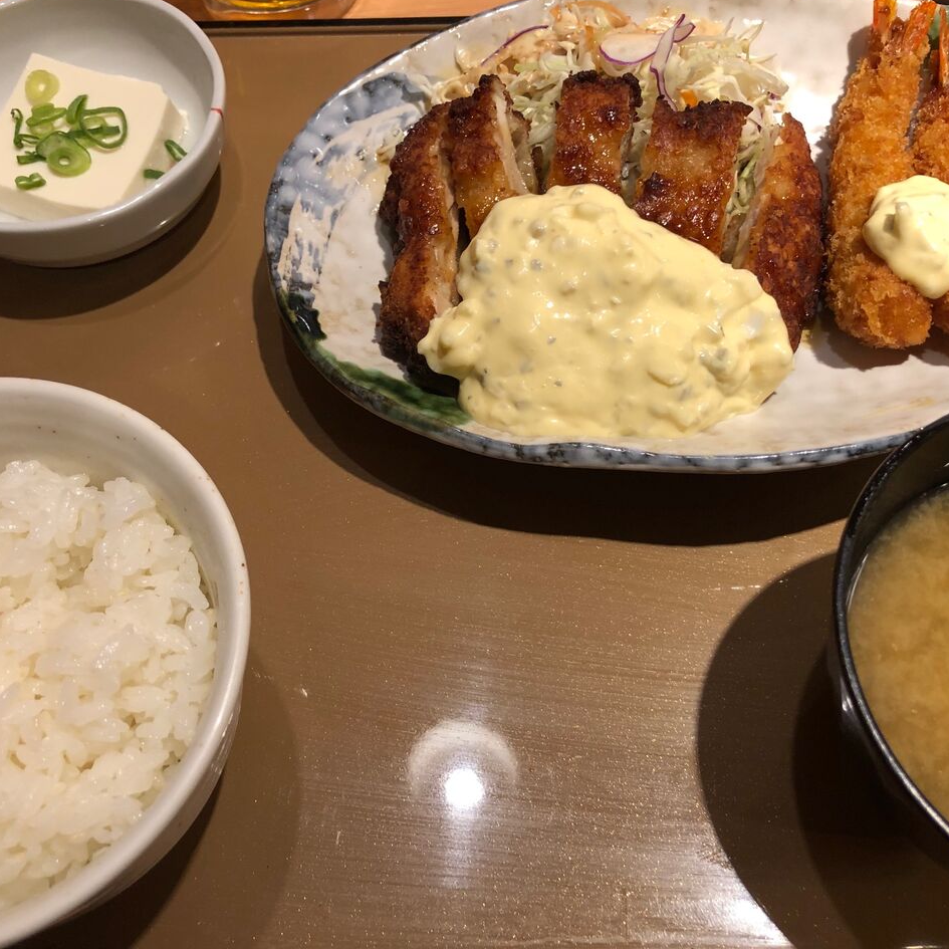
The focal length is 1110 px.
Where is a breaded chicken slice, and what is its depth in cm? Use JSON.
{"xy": [418, 238], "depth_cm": 33.1}
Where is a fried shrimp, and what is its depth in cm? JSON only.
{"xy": [870, 170], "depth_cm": 34.6}
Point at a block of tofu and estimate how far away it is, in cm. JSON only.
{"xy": [104, 164], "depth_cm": 36.6}
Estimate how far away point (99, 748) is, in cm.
23.9
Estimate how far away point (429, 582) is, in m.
0.300
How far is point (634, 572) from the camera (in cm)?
29.9
